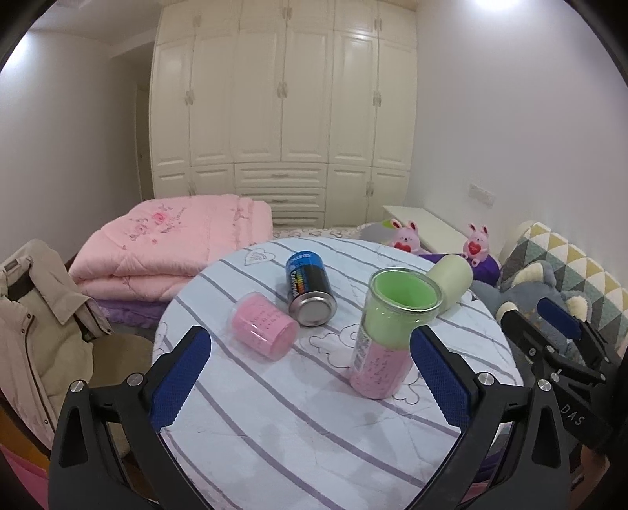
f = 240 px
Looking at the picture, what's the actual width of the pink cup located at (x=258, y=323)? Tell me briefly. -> Maybe 5.7 centimeters.
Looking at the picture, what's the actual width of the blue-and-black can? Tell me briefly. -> Maybe 5.8 centimeters.
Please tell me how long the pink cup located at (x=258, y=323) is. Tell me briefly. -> Looks like 8.1 centimeters.
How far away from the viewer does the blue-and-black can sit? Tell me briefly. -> 30.7 centimeters.
